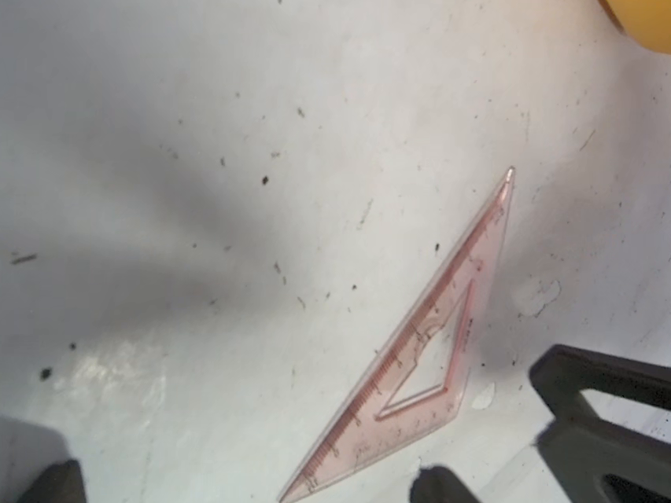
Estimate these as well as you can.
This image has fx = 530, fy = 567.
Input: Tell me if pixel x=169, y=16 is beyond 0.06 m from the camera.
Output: Yes
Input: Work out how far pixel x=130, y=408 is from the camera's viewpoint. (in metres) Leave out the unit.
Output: 0.100
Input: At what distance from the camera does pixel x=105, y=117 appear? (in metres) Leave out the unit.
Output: 0.078
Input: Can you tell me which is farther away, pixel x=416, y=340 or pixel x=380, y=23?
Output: pixel x=416, y=340
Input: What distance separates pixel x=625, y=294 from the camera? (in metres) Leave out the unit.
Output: 0.333
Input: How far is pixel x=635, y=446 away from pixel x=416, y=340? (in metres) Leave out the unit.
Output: 0.066
